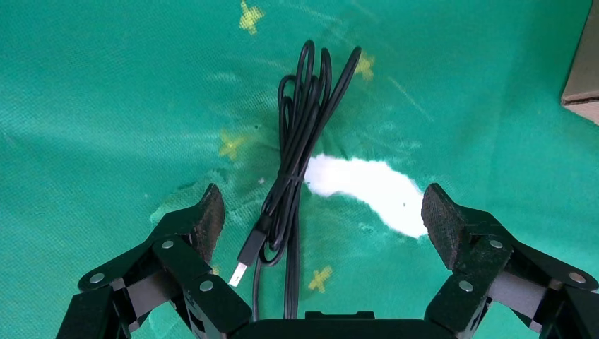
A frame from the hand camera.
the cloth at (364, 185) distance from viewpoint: 16 cm
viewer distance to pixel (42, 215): 13 cm
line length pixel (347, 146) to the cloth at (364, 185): 2 cm
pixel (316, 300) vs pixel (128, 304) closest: Pixel (128, 304)
